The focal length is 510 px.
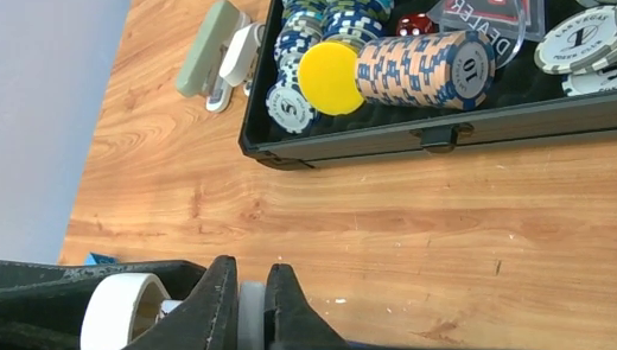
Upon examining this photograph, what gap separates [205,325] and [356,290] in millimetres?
243

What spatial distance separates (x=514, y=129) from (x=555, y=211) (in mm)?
46

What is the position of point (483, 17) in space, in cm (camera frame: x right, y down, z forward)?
(9.2, -8.3, 28.0)

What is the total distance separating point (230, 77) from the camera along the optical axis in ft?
1.462

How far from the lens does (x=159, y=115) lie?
0.601 m

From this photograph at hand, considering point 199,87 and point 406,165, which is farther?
point 199,87

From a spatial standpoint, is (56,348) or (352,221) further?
(352,221)

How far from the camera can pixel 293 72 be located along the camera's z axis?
0.362 meters

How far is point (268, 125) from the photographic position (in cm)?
39.2

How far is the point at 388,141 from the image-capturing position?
0.298 metres

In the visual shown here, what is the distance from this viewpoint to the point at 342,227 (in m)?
0.349

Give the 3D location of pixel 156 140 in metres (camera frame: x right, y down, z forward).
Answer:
(-0.178, -0.040, 0.587)

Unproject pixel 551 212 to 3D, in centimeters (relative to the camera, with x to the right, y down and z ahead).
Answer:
(12.0, 1.9, 26.0)

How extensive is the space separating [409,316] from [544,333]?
0.073m

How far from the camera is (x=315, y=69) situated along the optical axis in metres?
0.339

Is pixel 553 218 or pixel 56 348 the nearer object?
pixel 56 348

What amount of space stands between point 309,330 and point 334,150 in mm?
246

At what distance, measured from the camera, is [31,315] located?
15.7 cm

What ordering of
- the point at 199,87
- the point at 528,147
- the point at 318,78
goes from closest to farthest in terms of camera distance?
the point at 528,147, the point at 318,78, the point at 199,87

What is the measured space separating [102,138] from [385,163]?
1.639 feet

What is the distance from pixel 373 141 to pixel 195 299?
0.211 m

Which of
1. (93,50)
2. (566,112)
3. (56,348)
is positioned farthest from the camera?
(93,50)

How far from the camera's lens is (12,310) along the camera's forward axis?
154 millimetres
